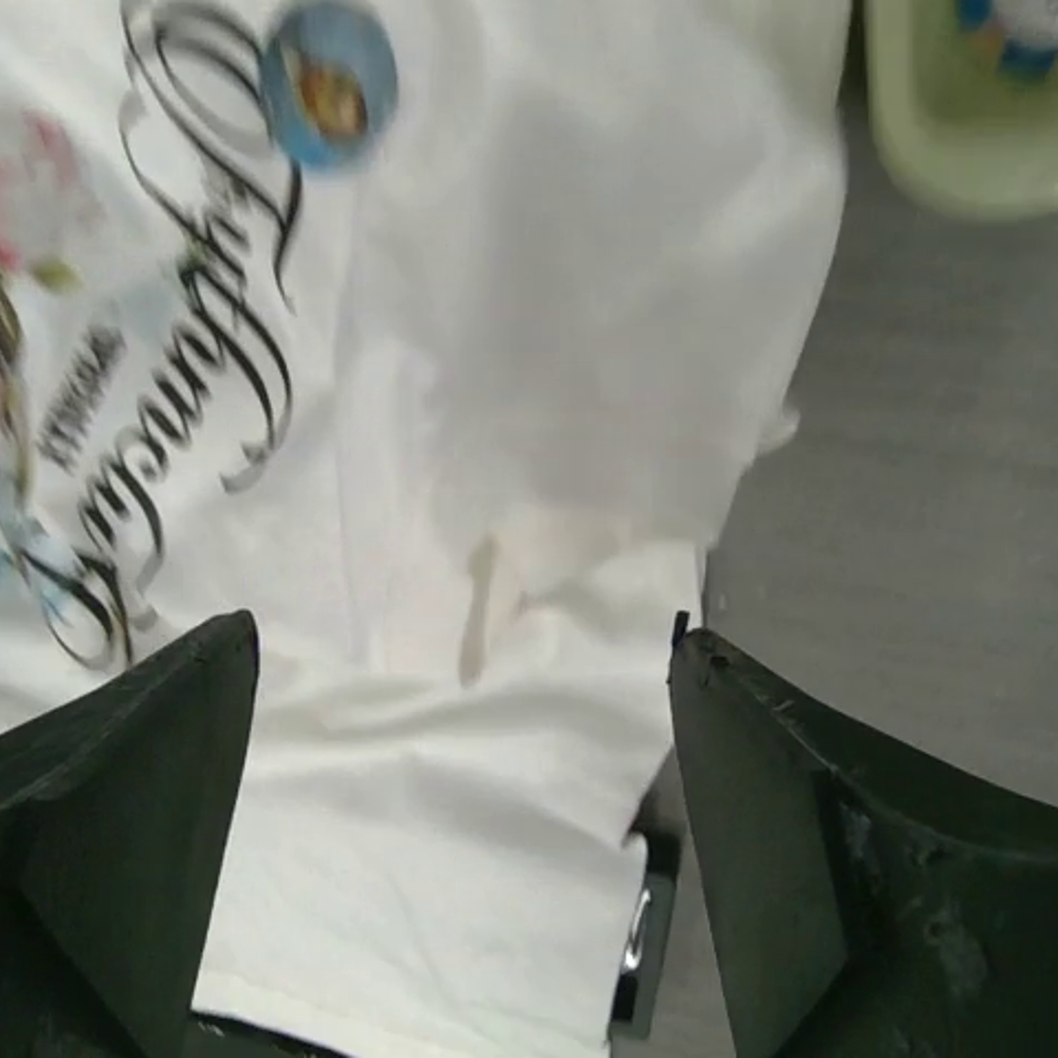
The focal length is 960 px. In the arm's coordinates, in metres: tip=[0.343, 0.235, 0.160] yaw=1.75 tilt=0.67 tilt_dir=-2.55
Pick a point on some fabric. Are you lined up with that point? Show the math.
Fabric: pixel (111, 320)
Going straight down, the gripper lands at: (611, 466)
Offset right in the image ≈ -0.159 m
Offset up in the image ≈ 0.038 m
Image right, in the arm's axes = (cos(yaw), sin(yaw)) = (cos(1.75), sin(1.75)) = (-0.178, 0.984)
Image up, in the arm's axes = (-sin(yaw), cos(yaw)) = (-0.984, -0.178)
Move = offset right · image right + offset up · image up = -0.159 · (-0.178, 0.984) + 0.038 · (-0.984, -0.178) = (-0.009, -0.163) m
Target = tip + move = (0.343, 0.235) + (-0.009, -0.163) = (0.334, 0.072) m
Length of the move = √((-0.009)² + (-0.163)²) = 0.163 m
Lined up (within 0.02 m)? 0.163 ≥ 0.02, so no
